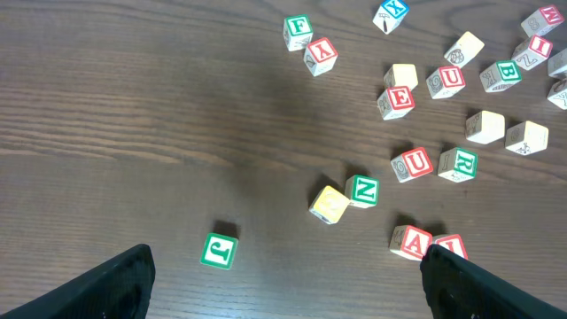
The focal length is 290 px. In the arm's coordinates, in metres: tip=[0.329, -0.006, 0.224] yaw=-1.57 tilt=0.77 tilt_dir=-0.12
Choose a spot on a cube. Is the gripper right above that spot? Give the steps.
Cube: at (412, 165)
Where the gripper would land: (260, 253)
Error right in the picture ≈ 0.169 m
Error up in the picture ≈ 0.098 m
Picture right, in the arm's axes = (cos(yaw), sin(yaw)) = (cos(-1.57), sin(-1.57)) = (0.001, -1.000)
Picture up, in the arm's axes = (-sin(yaw), cos(yaw)) = (1.000, 0.001)
Move = error right * picture right + error up * picture up = 0.169 * (0.001, -1.000) + 0.098 * (1.000, 0.001) = (0.098, -0.169) m
Target = tip + move = (0.329, -0.006) + (0.098, -0.169) = (0.427, -0.175) m
Length of the move = sqrt(0.098^2 + (-0.169)^2) = 0.195 m
Lined up (within 0.02 m)? 0.195 >= 0.02, so no
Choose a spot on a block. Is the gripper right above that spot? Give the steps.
Block: at (528, 134)
Where the gripper would land: (260, 253)
Error right in the picture ≈ 0.326 m
Error up in the picture ≈ 0.143 m
Picture right, in the arm's axes = (cos(yaw), sin(yaw)) = (cos(-1.57), sin(-1.57)) = (0.001, -1.000)
Picture up, in the arm's axes = (-sin(yaw), cos(yaw)) = (1.000, 0.001)
Move = error right * picture right + error up * picture up = 0.326 * (0.001, -1.000) + 0.143 * (1.000, 0.001) = (0.143, -0.326) m
Target = tip + move = (0.329, -0.006) + (0.143, -0.326) = (0.472, -0.332) m
Length of the move = sqrt(0.143^2 + (-0.326)^2) = 0.356 m
Lined up (within 0.02 m)? 0.356 >= 0.02, so no
